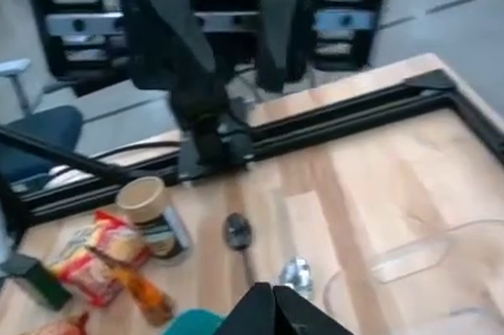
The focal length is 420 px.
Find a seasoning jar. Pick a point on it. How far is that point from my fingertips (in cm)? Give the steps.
Where the fingertips would meet: pixel (274, 301), depth ≈ 10.9 cm
Seasoning jar: pixel (143, 200), depth ≈ 52.7 cm
Ahead = object depth - fingertip depth = 52.7 - 10.9 = 41.8 cm
Right of the fingertips ≈ -12.3 cm
Down from the fingertips ≈ -5.5 cm
Total distance = sqrt(ahead^2 + right^2 + down^2) = sqrt(41.8^2 + (-12.3)^2 + (-5.5)^2) = 43.9 cm
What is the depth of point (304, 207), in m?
0.576
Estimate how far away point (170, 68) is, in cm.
21.0
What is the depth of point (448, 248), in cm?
46.3
